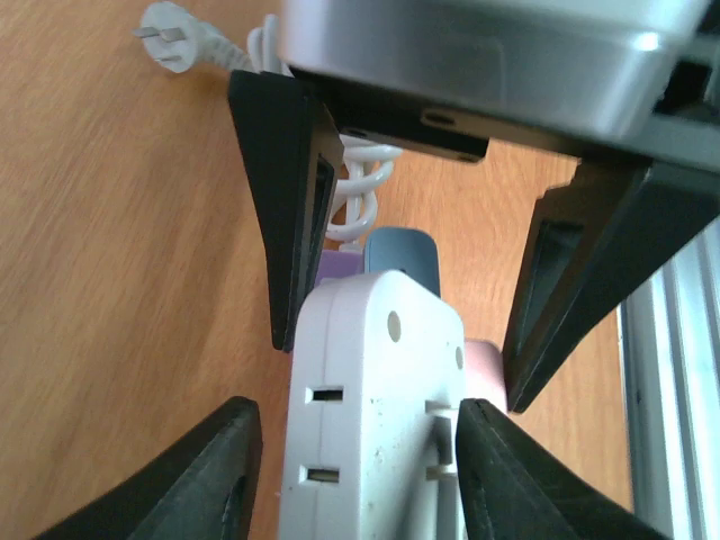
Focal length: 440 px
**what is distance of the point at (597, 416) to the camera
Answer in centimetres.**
23.4 centimetres

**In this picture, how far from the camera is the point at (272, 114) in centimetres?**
10.3 centimetres

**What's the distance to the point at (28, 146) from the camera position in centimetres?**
22.4 centimetres

